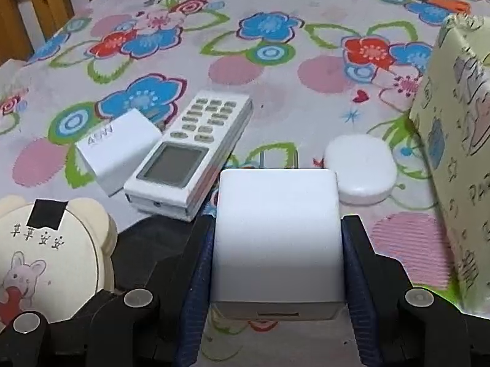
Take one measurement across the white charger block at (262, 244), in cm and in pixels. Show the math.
True size: about 3.7 cm
Edges: (214, 244), (341, 244)
Size in pixels = 341 - 214 = 127 px
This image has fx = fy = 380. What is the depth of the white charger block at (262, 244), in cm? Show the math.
Depth = focal length * true size / size in pixels = 380 * 3.7 / 127 = 11.1 cm
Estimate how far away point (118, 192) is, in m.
0.247
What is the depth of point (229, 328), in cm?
17.5
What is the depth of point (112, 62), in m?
0.387
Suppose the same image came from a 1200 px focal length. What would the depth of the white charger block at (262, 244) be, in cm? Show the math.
Depth = focal length * true size / size in pixels = 1200 * 3.7 / 127 = 35.0 cm
